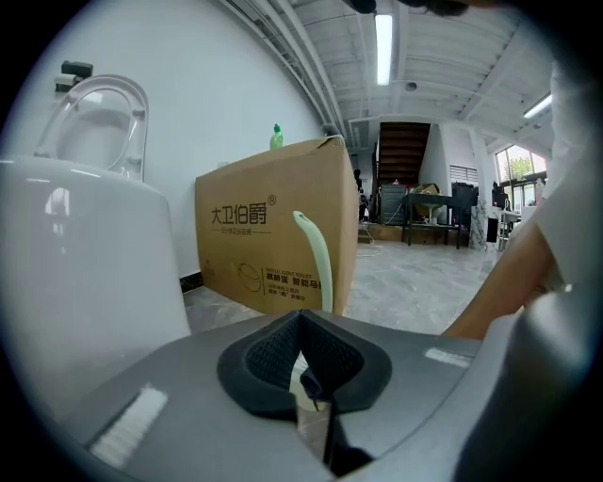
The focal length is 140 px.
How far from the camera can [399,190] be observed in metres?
2.426

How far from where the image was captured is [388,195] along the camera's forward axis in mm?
2523

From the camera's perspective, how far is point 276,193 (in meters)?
0.441

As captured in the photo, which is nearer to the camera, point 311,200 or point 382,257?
point 311,200

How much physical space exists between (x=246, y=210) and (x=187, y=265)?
0.533 metres

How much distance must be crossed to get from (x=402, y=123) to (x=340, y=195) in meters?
3.924

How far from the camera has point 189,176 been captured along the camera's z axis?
63.0 centimetres

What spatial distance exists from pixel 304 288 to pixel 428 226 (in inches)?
108.24

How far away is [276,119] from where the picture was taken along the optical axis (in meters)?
1.279

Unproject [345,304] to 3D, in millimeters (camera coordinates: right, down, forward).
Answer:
(191, 283, 570)

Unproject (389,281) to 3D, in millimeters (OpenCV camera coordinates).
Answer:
(572, 275, 813)

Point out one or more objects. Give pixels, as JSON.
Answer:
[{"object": "curved brush handle", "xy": [323, 267]}]

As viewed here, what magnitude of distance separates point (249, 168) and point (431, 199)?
282.9cm

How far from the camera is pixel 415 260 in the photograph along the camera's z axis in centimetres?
121.7

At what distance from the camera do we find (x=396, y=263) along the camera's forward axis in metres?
1.172

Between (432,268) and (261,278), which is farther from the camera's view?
(432,268)

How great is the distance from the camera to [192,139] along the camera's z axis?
1.933ft

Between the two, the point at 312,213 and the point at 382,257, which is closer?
the point at 312,213
